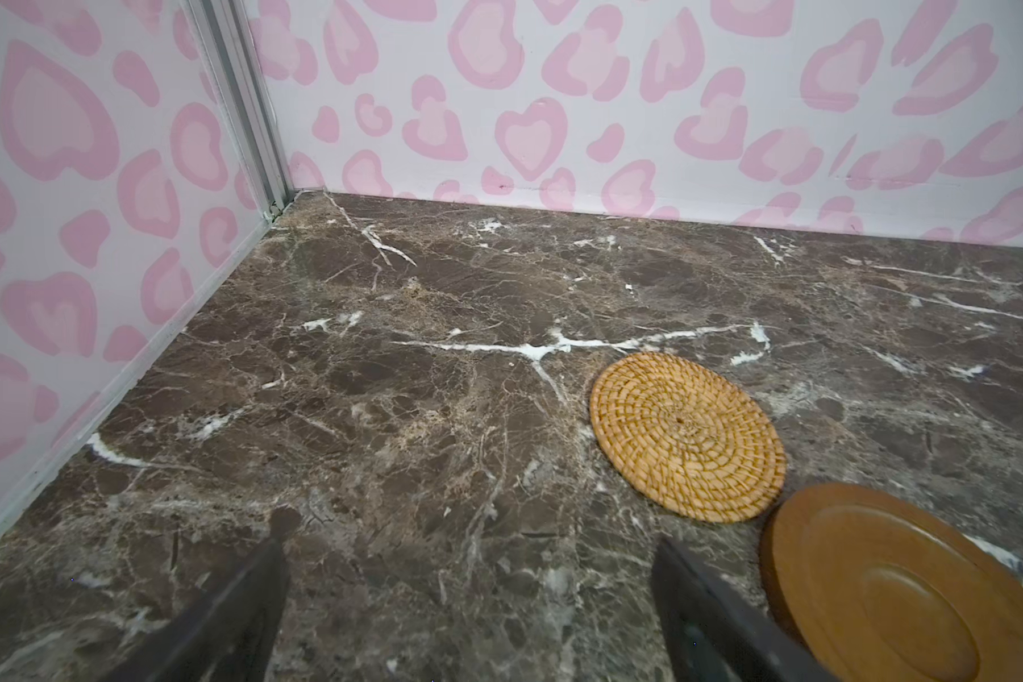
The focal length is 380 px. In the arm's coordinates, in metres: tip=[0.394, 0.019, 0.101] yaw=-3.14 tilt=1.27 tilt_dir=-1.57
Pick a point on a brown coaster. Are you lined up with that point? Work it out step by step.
Brown coaster: at (902, 607)
Spot straight below the gripper: (457, 645)
Error right in the picture ≈ 0.191 m
Error up in the picture ≈ 0.010 m
Picture right, in the arm's axes = (cos(yaw), sin(yaw)) = (cos(-3.14), sin(-3.14)) = (-1.000, -0.002)
Picture up, in the arm's axes = (-sin(yaw), cos(yaw)) = (0.002, -1.000)
Move = error right · picture right + error up · picture up = 0.191 · (-1.000, -0.002) + 0.010 · (0.002, -1.000) = (-0.191, -0.010) m
Target = tip + move = (0.394, 0.019) + (-0.191, -0.010) = (0.203, 0.009) m
Length of the move = √((-0.191)² + (-0.010)²) = 0.191 m
Lined up (within 0.02 m)? 0.191 ≥ 0.02, so no
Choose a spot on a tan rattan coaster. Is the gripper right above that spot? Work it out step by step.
Tan rattan coaster: at (686, 436)
Spot straight below the gripper: (457, 645)
Error right in the picture ≈ 0.132 m
Error up in the picture ≈ 0.090 m
Picture right, in the arm's axes = (cos(yaw), sin(yaw)) = (cos(-3.14), sin(-3.14)) = (-1.000, -0.002)
Picture up, in the arm's axes = (-sin(yaw), cos(yaw)) = (0.002, -1.000)
Move = error right · picture right + error up · picture up = 0.132 · (-1.000, -0.002) + 0.090 · (0.002, -1.000) = (-0.132, -0.090) m
Target = tip + move = (0.394, 0.019) + (-0.132, -0.090) = (0.262, -0.071) m
Length of the move = √((-0.132)² + (-0.090)²) = 0.160 m
Lined up (within 0.02 m)? 0.160 ≥ 0.02, so no
